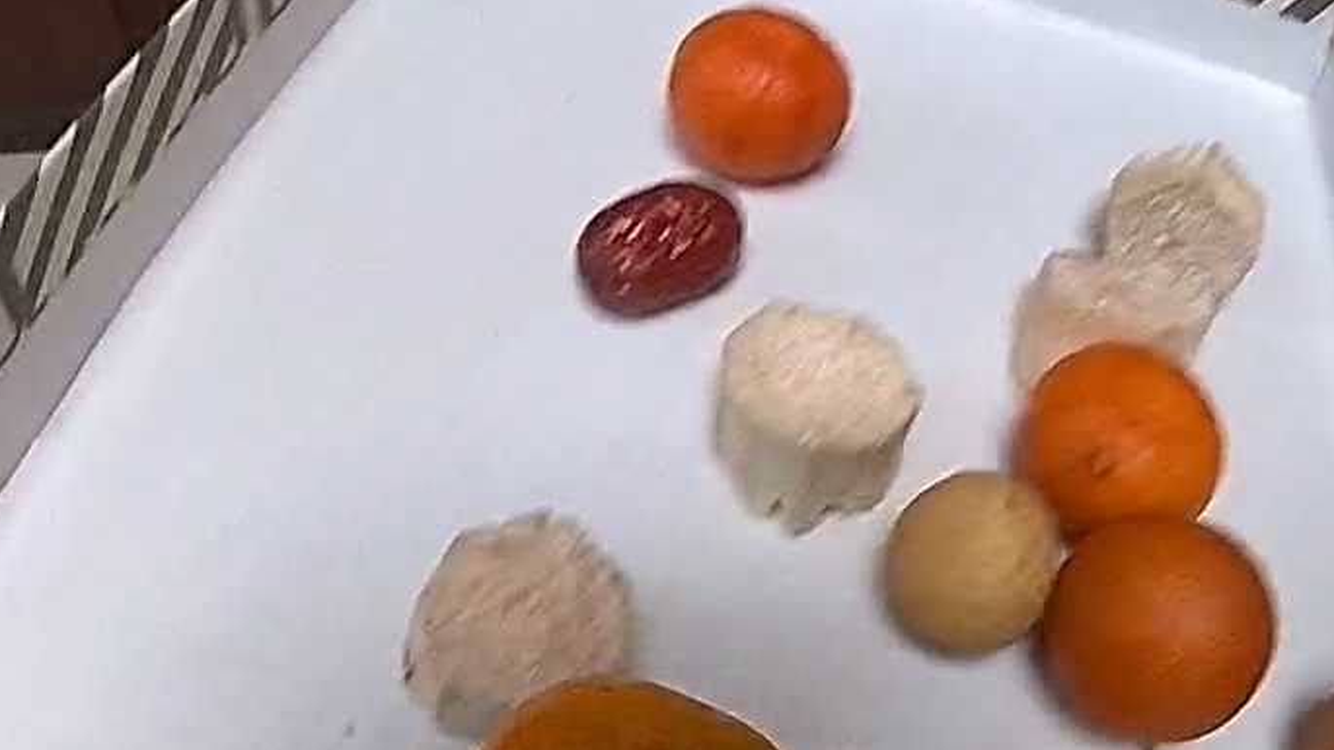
Operator: After a 90-degree clockwise rotation of the image, is the tan round fruit at pixel (x=970, y=562) positioned below or above the red date?
Robot: Below.
Operator: Scanning the picture left to right like English text, which would you reach first, the red date or the tan round fruit at pixel (x=970, y=562)?
Robot: The red date.
Operator: Were the photo printed and hung upside down on a wall, which of the tan round fruit at pixel (x=970, y=562) or the red date would be seen nearer the floor?
Robot: The red date.
Operator: If detections are sorted by top-left-origin y in descending order, which comes first, the red date or the tan round fruit at pixel (x=970, y=562)?
Robot: The tan round fruit.
